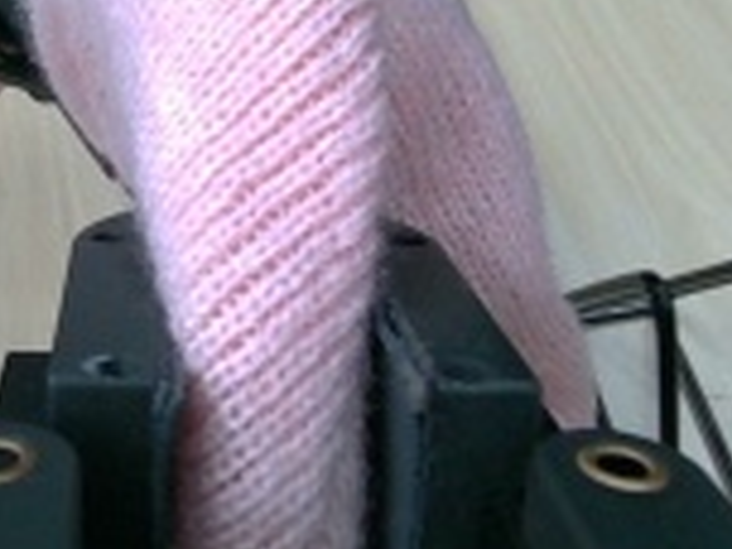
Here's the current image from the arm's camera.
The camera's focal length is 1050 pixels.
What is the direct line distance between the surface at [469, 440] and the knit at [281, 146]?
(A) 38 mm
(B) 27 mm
(B) 27 mm
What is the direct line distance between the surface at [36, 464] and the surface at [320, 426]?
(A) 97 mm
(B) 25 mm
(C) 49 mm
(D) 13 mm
(B) 25 mm
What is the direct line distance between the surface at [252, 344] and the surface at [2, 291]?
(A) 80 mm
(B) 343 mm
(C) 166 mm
(B) 343 mm
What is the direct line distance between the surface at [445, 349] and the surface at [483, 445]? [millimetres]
8 mm
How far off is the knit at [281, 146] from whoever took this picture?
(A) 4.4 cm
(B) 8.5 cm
(B) 8.5 cm
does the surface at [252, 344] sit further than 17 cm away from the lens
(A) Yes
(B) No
(B) No
